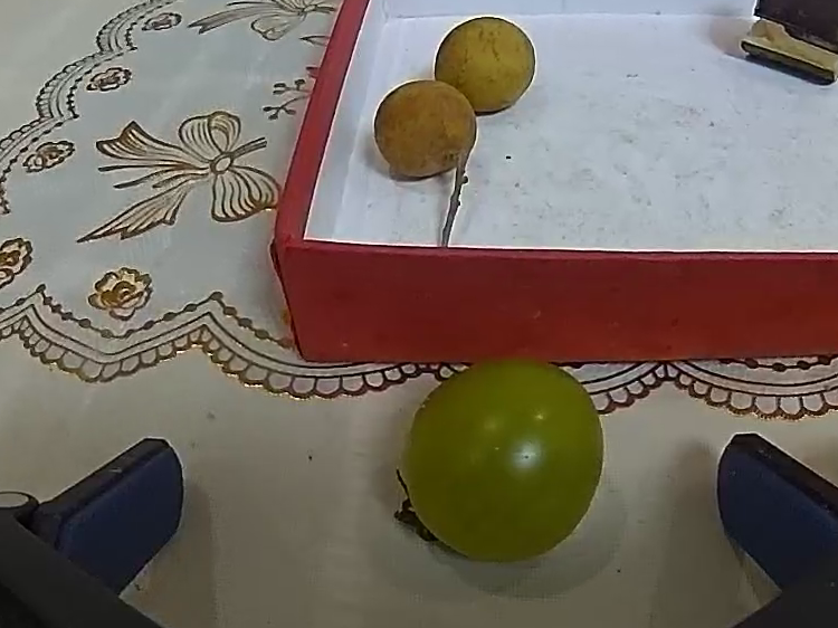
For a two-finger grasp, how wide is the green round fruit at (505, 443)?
roughly 3.3 centimetres
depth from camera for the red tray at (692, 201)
roughly 22.0 centimetres
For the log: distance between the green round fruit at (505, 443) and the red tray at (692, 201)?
roughly 11.4 centimetres
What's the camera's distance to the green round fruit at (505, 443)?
roughly 13.1 centimetres
